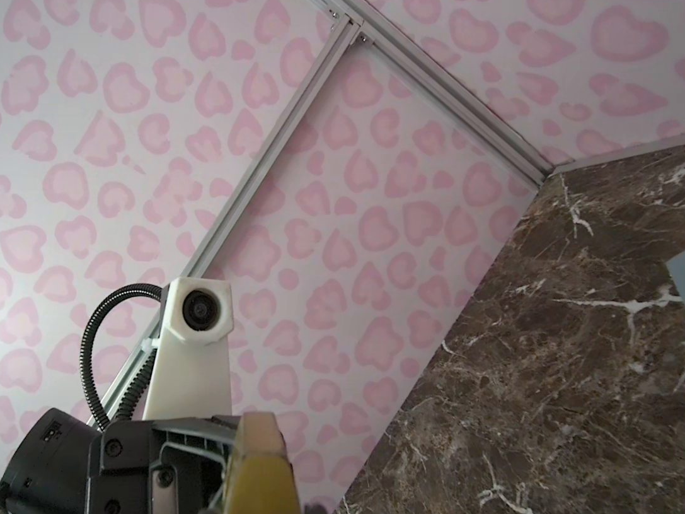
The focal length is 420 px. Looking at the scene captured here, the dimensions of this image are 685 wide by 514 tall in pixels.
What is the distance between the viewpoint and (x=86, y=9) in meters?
0.613

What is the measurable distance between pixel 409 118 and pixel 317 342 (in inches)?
15.17

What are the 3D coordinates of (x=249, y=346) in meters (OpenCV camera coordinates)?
(-0.162, 0.143, 0.696)

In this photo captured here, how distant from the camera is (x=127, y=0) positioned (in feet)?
2.073

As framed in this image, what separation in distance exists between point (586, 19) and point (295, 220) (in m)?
0.422

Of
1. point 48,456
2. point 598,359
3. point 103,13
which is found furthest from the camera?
point 103,13

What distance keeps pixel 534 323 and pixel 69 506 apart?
1.767 feet

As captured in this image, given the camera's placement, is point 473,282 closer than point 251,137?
No

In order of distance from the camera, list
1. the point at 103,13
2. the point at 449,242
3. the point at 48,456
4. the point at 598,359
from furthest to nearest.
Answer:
the point at 449,242 → the point at 103,13 → the point at 598,359 → the point at 48,456

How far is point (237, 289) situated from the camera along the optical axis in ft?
2.258

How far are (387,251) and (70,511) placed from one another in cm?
61.7

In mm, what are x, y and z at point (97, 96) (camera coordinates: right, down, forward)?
(-385, -236, 619)

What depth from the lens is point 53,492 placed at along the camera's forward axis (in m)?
0.205

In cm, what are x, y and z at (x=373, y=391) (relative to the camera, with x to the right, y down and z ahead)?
(4.8, 22.5, 75.9)

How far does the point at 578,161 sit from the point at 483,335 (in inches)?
11.45

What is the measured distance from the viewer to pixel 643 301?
1.596 feet

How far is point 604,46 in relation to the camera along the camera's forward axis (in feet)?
1.892

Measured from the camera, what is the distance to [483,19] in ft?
2.069

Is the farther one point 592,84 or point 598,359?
point 592,84

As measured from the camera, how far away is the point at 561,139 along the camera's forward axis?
74.4 cm

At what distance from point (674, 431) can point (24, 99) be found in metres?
0.851

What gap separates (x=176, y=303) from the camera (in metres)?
0.210
